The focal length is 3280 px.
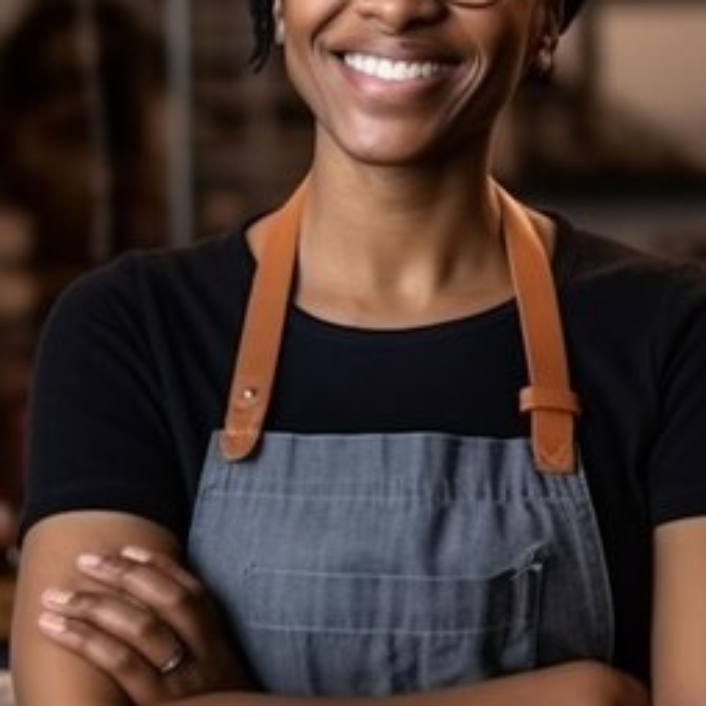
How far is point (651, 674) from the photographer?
7.40 ft

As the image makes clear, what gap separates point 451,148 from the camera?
2.25 meters

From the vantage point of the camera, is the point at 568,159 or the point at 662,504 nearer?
the point at 662,504

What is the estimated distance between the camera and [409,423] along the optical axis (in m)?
2.24

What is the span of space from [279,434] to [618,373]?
0.24 metres

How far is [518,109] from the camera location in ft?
28.9

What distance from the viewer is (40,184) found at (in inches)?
322

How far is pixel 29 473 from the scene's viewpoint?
227 centimetres

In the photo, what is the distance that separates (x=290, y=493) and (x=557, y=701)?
0.24 meters

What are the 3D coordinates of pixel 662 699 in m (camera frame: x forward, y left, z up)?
(2.18, -0.21, -0.23)

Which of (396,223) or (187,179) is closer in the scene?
(396,223)

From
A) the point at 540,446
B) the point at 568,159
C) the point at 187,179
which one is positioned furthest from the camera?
the point at 568,159

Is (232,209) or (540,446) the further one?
(232,209)

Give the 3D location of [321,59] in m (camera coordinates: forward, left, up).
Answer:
(2.22, 0.02, 0.20)

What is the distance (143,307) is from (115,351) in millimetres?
42

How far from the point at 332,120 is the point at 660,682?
0.44m

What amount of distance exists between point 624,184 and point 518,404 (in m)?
6.49

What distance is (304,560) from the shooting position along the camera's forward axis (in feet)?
7.28

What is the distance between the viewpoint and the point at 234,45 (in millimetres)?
9079

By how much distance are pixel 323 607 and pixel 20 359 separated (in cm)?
460

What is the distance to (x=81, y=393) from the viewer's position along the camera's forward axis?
2252 mm

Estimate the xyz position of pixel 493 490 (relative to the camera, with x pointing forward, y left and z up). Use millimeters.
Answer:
(2206, -94, -92)

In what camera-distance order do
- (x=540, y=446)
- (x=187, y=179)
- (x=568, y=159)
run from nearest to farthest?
(x=540, y=446) < (x=187, y=179) < (x=568, y=159)
